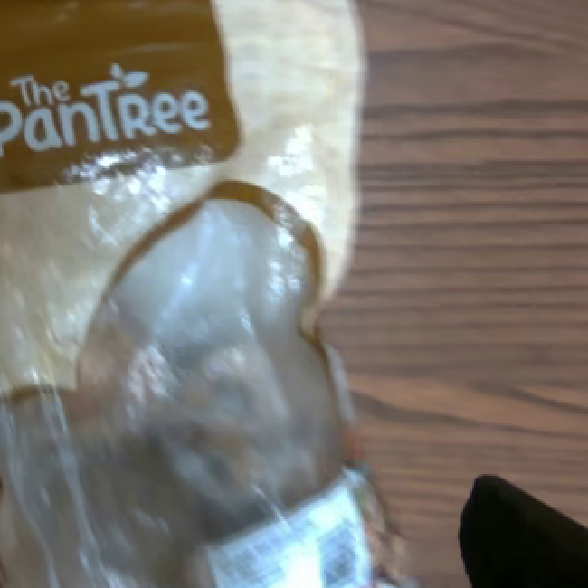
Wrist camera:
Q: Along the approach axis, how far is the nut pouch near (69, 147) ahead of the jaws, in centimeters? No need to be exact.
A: 7 cm
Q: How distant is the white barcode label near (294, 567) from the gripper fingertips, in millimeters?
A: 84 mm
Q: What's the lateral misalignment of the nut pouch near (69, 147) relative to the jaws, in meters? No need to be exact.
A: left 0.03 m
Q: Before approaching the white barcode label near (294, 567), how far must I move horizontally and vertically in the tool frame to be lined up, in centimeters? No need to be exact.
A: right 2 cm / down 7 cm
